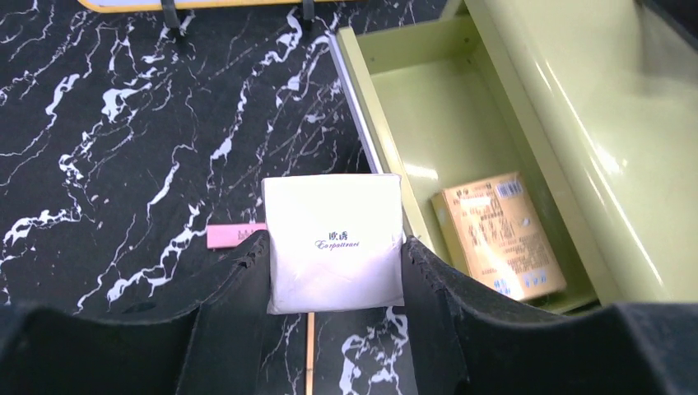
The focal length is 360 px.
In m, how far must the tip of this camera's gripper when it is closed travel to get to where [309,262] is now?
0.02

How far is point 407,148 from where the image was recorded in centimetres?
30.7

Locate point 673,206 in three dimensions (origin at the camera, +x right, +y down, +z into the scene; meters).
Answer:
(0.182, 0.003, 0.192)

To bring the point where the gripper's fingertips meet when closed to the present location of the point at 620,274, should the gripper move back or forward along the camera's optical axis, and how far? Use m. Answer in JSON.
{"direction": "forward", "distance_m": 0.043}

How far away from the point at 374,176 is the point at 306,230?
34 millimetres

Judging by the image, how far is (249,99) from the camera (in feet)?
1.27

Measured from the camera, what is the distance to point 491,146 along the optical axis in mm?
312

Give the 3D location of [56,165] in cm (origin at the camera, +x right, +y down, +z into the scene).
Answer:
(-27.8, -3.4, 34.1)

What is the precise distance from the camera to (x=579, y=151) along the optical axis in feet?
0.68

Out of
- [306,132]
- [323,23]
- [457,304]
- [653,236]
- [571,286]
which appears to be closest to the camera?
[457,304]

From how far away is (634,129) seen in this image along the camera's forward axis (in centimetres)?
20.7

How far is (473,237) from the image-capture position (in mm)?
250

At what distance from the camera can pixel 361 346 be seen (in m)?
0.33

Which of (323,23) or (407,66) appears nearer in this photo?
(407,66)

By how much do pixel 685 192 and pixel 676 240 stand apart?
1.17 inches

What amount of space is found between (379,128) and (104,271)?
10.87 inches

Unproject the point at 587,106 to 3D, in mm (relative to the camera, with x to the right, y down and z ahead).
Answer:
(148, -57, 212)

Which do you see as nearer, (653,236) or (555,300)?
(653,236)

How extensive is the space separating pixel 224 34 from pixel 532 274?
399 millimetres

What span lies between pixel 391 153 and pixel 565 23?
0.14m

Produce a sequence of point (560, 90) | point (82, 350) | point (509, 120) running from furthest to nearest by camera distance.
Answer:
point (509, 120) → point (560, 90) → point (82, 350)

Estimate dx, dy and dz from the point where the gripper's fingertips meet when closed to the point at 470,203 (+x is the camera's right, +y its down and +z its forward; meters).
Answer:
(0.095, -0.016, 0.107)

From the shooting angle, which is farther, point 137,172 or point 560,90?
point 137,172

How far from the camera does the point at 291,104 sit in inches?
15.45

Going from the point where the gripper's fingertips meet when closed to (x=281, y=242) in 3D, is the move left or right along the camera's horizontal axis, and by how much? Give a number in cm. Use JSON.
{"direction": "left", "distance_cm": 2.2}

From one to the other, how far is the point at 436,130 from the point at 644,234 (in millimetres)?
169

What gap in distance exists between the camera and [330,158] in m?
0.38
